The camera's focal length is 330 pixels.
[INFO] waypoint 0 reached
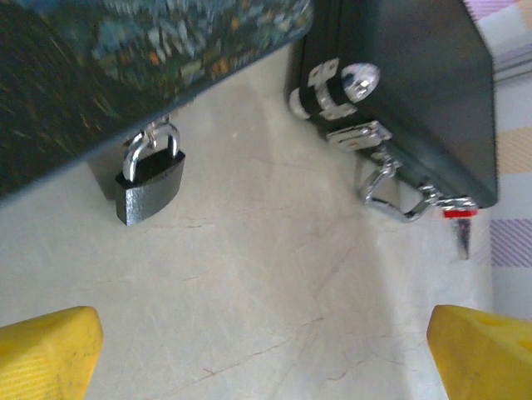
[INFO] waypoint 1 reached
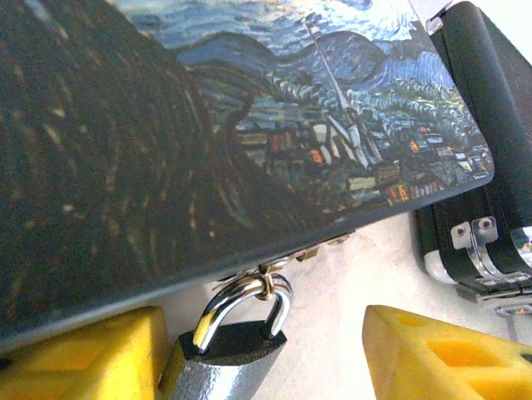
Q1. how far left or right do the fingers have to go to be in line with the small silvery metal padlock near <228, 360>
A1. 0.4 inches left, approximately.

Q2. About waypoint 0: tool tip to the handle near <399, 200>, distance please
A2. It measures 11.4 inches.

